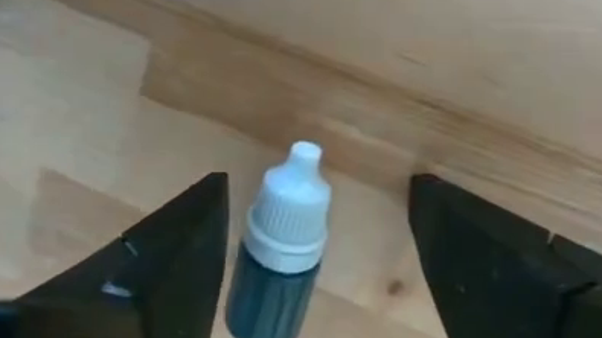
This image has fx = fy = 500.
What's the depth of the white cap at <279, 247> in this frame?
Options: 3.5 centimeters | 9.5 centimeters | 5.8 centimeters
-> 9.5 centimeters
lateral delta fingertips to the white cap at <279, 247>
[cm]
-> left 1.2 centimeters
